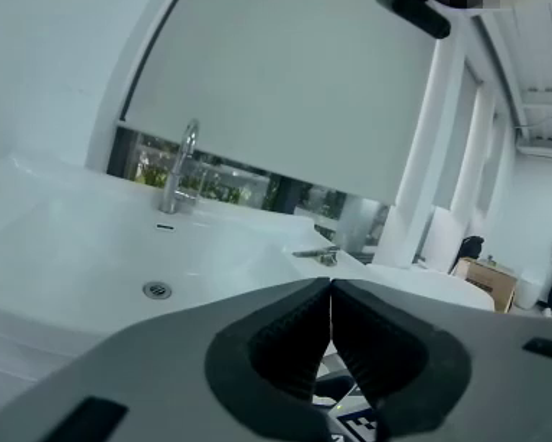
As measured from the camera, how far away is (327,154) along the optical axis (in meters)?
1.001

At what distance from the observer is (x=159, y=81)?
639 millimetres

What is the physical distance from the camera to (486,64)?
1.084 m

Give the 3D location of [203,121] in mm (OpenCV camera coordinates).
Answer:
(-276, -350, 749)

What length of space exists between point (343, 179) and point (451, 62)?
122.1 centimetres

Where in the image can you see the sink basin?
[81,241]

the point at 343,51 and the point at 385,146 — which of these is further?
the point at 385,146

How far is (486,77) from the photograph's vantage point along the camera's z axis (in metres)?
1.237

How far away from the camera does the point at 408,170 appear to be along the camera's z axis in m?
1.270

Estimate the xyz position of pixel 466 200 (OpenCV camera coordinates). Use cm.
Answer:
(189.8, -11.9, 168.4)

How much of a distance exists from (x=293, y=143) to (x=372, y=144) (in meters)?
0.510

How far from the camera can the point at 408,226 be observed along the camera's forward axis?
128.1 centimetres

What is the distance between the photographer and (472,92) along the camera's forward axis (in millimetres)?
1369

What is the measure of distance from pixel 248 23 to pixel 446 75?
1370mm

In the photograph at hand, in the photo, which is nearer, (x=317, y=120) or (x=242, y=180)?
(x=317, y=120)

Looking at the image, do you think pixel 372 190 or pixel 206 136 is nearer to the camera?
pixel 206 136

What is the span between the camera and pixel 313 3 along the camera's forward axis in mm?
664

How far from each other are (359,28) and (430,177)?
1044 mm
